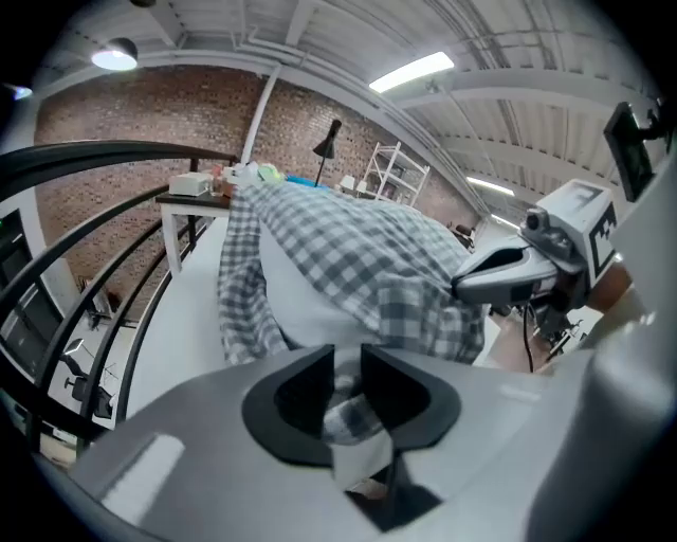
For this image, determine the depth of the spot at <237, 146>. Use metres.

Roughly 1.857 m from the viewpoint.

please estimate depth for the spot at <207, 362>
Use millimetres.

It's about 125 mm away.

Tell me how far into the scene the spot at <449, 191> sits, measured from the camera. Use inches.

The depth is 160.3 in.

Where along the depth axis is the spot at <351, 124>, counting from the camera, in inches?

The camera is 90.8 in from the spot at <351, 124>.

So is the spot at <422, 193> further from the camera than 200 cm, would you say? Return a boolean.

true

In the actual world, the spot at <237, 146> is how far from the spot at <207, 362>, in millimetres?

3011 mm

